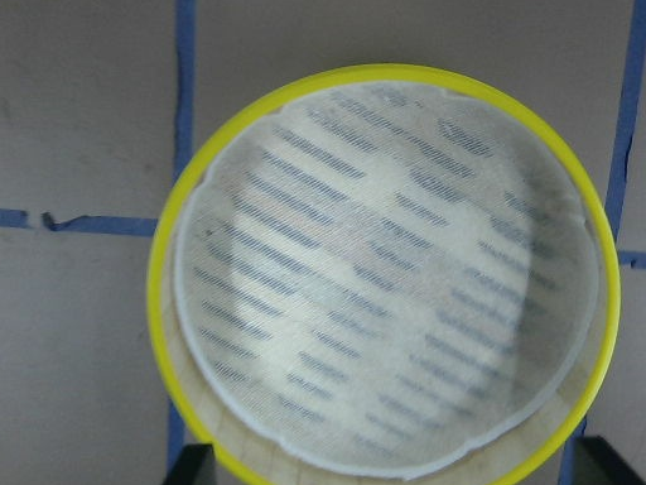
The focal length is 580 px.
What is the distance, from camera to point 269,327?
0.327 meters

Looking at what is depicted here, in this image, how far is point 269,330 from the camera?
12.87 inches

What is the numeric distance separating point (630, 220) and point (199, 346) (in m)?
0.248

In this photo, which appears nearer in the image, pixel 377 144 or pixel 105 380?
pixel 377 144

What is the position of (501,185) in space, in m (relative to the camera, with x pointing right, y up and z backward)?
(0.096, 0.031, -0.310)

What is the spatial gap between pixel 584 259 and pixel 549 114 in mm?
79

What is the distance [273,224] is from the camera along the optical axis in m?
0.319

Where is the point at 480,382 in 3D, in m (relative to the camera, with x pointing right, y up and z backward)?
(0.090, -0.080, -0.332)

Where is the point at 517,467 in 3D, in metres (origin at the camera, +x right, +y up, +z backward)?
(0.103, -0.119, -0.305)

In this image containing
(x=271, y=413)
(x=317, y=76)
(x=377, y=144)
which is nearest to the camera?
(x=317, y=76)

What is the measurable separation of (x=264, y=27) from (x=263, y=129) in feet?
0.169

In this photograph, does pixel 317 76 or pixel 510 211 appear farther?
pixel 510 211

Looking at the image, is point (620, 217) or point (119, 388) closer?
point (620, 217)

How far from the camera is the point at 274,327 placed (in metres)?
0.327

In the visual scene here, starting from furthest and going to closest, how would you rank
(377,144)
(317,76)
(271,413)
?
(271,413)
(377,144)
(317,76)

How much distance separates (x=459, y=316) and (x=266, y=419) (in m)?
0.125

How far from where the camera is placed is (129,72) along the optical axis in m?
0.307

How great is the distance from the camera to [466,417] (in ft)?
1.100

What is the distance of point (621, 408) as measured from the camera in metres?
0.340

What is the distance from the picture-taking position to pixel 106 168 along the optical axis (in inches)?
12.55

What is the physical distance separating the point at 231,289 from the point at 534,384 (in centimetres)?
17.7

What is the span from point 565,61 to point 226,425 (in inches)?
10.43

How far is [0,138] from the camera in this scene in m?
0.317
